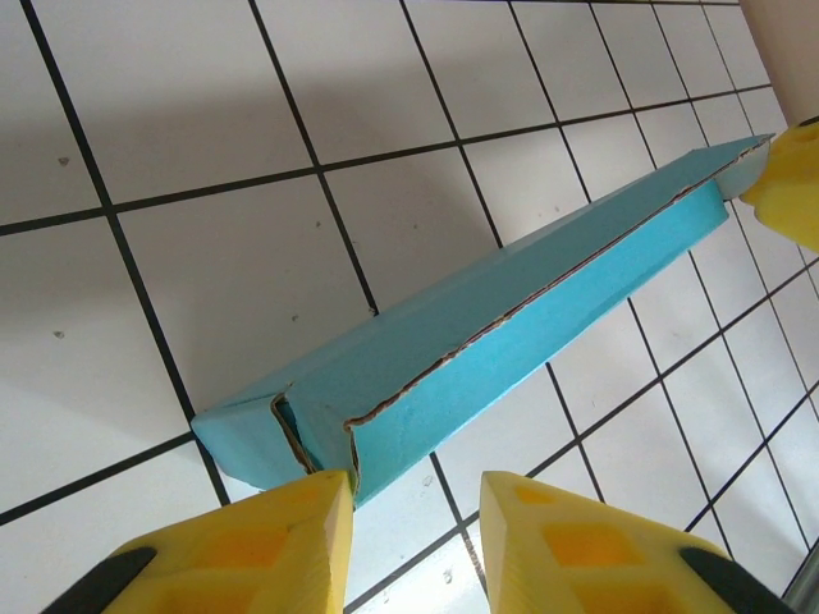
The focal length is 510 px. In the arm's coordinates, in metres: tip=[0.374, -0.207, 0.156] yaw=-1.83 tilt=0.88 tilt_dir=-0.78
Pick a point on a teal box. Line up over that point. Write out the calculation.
Teal box: at (367, 403)
Where the gripper would land: (372, 488)
Offset right in the image ≈ -0.005 m
Offset up in the image ≈ 0.017 m
Image right, in the arm's axes = (cos(yaw), sin(yaw)) = (cos(-1.83), sin(-1.83)) = (-0.256, -0.967)
Image up, in the arm's axes = (-sin(yaw), cos(yaw)) = (0.967, -0.256)
Move = offset right × image right + offset up × image up = -0.005 × (-0.256, -0.967) + 0.017 × (0.967, -0.256) = (0.018, 0.000) m
Target = tip + move = (0.374, -0.207) + (0.018, 0.000) = (0.392, -0.207) m
Distance to move = √(0.018² + 0.000²) = 0.018 m
Already lined up (within 0.02 m)? 0.018 < 0.02, so yes
